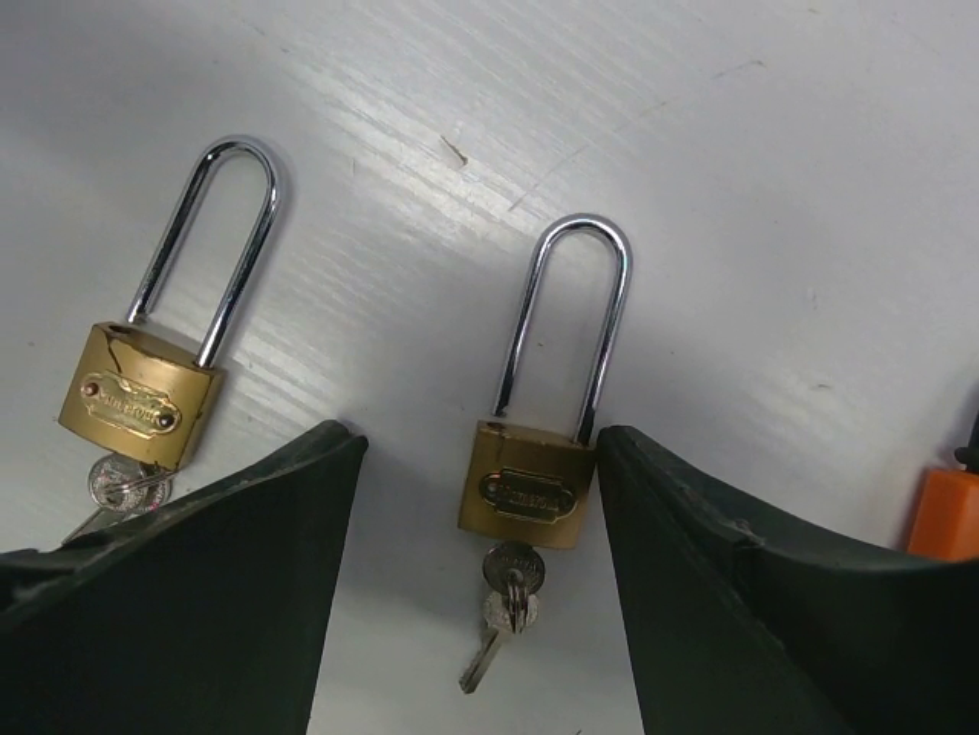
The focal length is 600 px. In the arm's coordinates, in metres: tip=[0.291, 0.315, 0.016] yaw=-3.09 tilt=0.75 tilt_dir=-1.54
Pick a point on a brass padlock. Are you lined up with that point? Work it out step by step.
Brass padlock: at (528, 481)
Going straight down, the gripper lands at: (475, 437)
Offset right in the image ≈ 0.013 m
Offset up in the image ≈ -0.009 m
Image right, in the arm's axes = (cos(yaw), sin(yaw)) = (cos(-3.09), sin(-3.09)) = (-0.999, -0.052)
Image up, in the arm's axes = (-sin(yaw), cos(yaw)) = (0.052, -0.999)
Move = offset right × image right + offset up × image up = 0.013 × (-0.999, -0.052) + (-0.009) × (0.052, -0.999) = (-0.013, 0.008) m
Goal = tip + move = (0.291, 0.315) + (-0.013, 0.008) = (0.278, 0.323) m
Distance to move = √((-0.013)² + 0.008²) = 0.015 m
Lined up (within 0.02 m)? 0.015 < 0.02, so yes
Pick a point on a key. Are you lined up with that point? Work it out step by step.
Key: at (497, 631)
Going straight down, the gripper lands at: (475, 437)
Offset right in the image ≈ 0.006 m
Offset up in the image ≈ -0.053 m
Image right, in the arm's axes = (cos(yaw), sin(yaw)) = (cos(-3.09), sin(-3.09)) = (-0.999, -0.052)
Image up, in the arm's axes = (-sin(yaw), cos(yaw)) = (0.052, -0.999)
Move = offset right × image right + offset up × image up = 0.006 × (-0.999, -0.052) + (-0.053) × (0.052, -0.999) = (-0.009, 0.053) m
Goal = tip + move = (0.291, 0.315) + (-0.009, 0.053) = (0.282, 0.368) m
Distance to move = √((-0.009)² + 0.053²) = 0.054 m
Lined up (within 0.02 m)? 0.054 ≥ 0.02, so no
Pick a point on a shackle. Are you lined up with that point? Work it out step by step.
Shackle: at (233, 146)
Going straight down, the gripper lands at: (475, 437)
Offset right in the image ≈ -0.058 m
Offset up in the image ≈ 0.069 m
Image right, in the arm's axes = (cos(yaw), sin(yaw)) = (cos(-3.09), sin(-3.09)) = (-0.999, -0.052)
Image up, in the arm's axes = (-sin(yaw), cos(yaw)) = (0.052, -0.999)
Move = offset right × image right + offset up × image up = -0.058 × (-0.999, -0.052) + 0.069 × (0.052, -0.999) = (0.062, -0.066) m
Goal = tip + move = (0.291, 0.315) + (0.062, -0.066) = (0.353, 0.249) m
Distance to move = √(0.062² + (-0.066)²) = 0.091 m
Lined up (within 0.02 m)? 0.091 ≥ 0.02, so no
